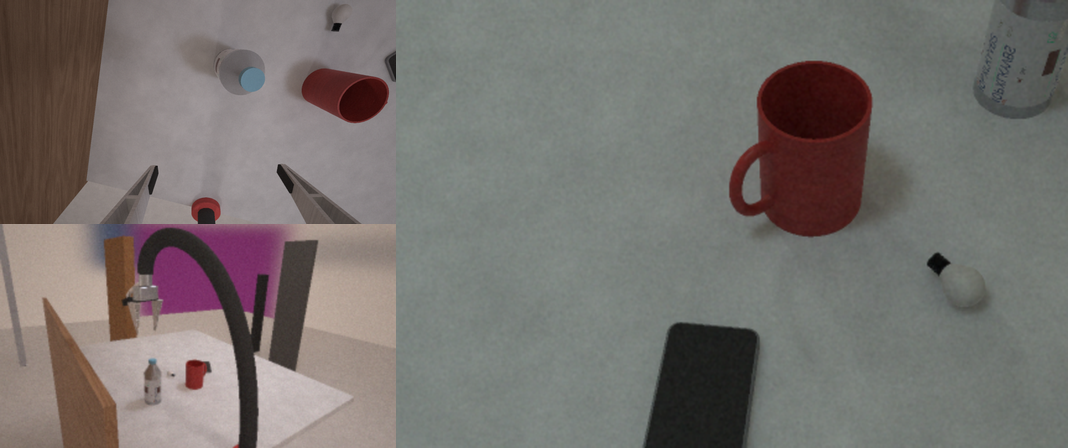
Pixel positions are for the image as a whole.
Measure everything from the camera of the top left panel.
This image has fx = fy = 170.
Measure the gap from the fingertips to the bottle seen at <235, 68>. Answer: 17 centimetres from the fingertips.
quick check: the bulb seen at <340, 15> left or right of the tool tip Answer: My answer: right.
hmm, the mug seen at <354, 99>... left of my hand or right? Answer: For the mug seen at <354, 99>, it's right.
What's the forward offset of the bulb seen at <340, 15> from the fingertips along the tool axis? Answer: That'd be 28 centimetres.
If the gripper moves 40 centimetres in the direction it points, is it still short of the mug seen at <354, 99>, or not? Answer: no
